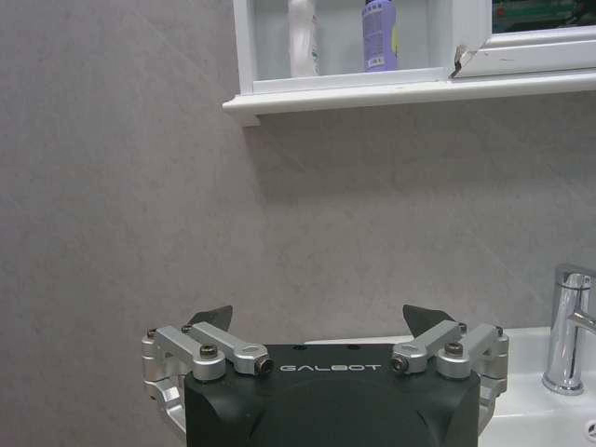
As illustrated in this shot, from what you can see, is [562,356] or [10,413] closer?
[562,356]

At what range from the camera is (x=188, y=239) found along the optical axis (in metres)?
0.60

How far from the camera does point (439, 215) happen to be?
23.02 inches

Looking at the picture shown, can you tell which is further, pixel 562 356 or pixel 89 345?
pixel 89 345

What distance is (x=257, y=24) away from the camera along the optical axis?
21.88 inches

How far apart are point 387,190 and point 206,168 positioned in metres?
0.29

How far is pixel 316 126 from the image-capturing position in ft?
1.88

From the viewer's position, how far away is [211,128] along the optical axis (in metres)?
0.58

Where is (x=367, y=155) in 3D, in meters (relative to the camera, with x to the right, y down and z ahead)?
(0.106, -0.115, 0.576)

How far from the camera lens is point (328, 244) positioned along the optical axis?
596 mm

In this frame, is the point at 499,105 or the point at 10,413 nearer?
the point at 499,105

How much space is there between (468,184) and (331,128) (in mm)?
235

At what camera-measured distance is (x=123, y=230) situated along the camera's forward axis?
0.60 metres

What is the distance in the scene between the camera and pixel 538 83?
0.45m

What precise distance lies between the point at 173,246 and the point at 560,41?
611mm

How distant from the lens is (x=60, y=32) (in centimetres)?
57.2

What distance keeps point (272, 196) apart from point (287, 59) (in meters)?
0.21

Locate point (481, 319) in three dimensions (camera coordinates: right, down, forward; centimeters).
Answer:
(30.6, 15.6, 61.1)

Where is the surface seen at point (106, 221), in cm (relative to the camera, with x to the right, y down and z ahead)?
(-32.4, -1.1, 60.4)

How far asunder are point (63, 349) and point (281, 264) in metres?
0.42

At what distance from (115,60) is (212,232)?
1.030ft
